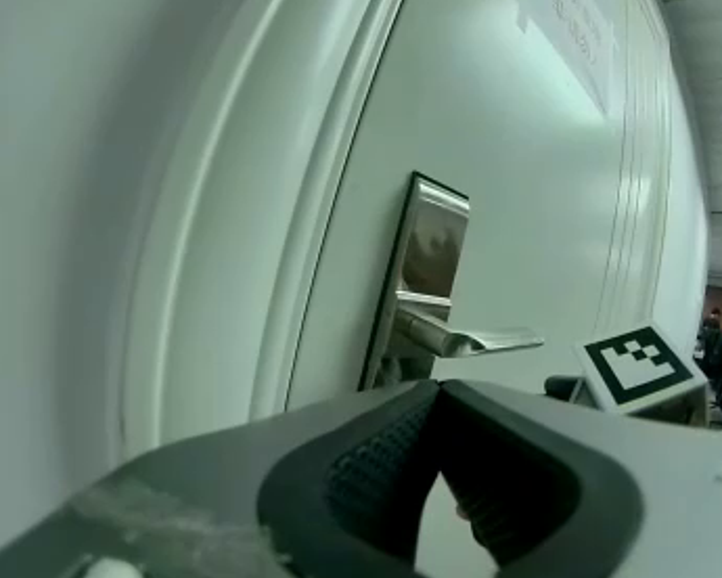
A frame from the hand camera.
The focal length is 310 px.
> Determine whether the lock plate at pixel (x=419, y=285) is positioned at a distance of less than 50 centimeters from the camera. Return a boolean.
True
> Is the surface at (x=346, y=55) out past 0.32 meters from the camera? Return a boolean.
False
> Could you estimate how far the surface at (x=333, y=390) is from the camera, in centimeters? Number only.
26.4
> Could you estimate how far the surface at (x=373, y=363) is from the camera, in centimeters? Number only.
26.6
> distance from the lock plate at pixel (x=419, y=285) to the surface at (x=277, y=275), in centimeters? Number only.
11.9
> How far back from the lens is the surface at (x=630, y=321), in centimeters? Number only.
64.2
